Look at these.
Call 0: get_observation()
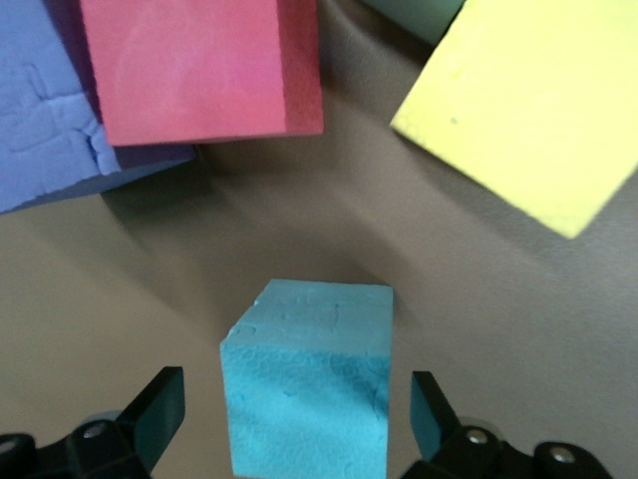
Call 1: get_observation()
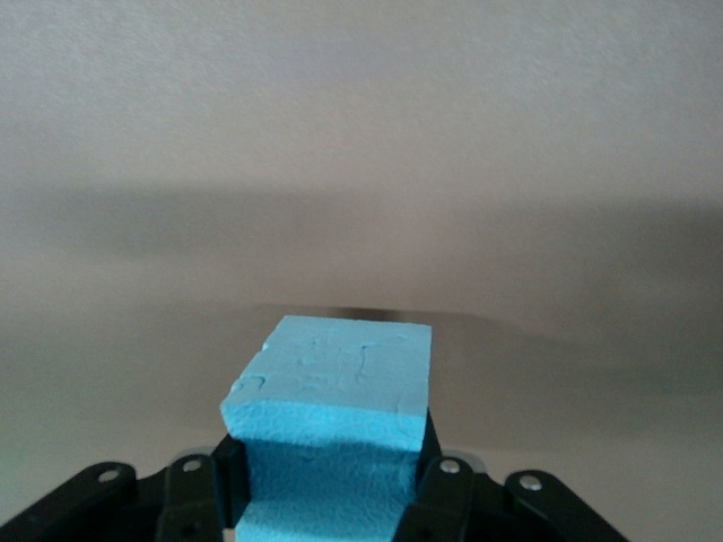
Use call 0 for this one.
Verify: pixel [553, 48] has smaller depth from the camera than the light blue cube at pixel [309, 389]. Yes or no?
Yes.
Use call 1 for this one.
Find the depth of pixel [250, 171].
The depth of pixel [250, 171] is 18.6 centimeters.
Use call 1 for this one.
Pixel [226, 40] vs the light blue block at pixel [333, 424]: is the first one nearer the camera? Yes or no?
No.
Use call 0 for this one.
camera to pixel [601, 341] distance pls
Seen from the camera, pixel [601, 341] lies at a depth of 17.2 centimeters.
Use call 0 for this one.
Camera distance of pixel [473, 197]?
The depth of pixel [473, 197] is 16.5 centimeters.
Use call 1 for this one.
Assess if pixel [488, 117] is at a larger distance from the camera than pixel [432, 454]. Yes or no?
Yes.
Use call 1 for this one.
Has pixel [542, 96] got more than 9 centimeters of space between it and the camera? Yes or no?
Yes.
